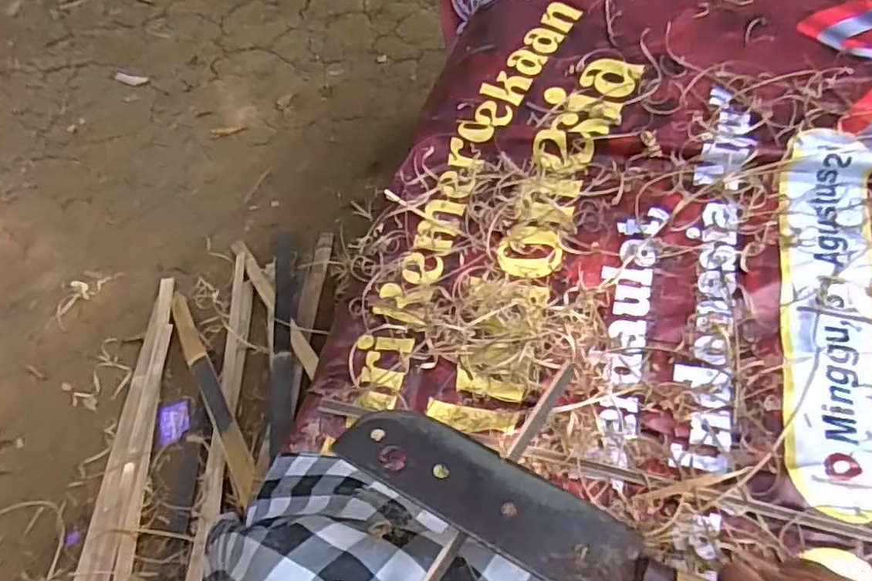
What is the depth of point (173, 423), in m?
1.197
